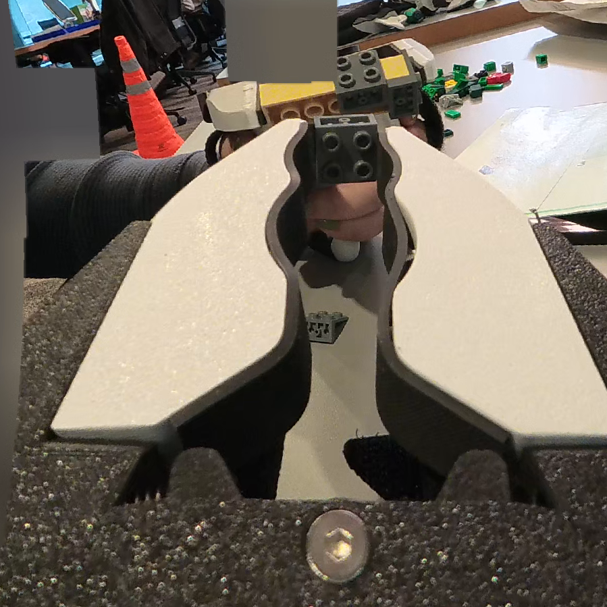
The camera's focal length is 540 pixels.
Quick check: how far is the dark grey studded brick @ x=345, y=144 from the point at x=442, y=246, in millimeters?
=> 57 mm
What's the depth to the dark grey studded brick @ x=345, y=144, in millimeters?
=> 134 mm
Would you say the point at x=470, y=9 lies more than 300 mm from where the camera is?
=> Yes
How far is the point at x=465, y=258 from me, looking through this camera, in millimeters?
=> 86 mm
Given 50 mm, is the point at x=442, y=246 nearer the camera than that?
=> No
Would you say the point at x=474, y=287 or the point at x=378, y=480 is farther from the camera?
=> The point at x=378, y=480
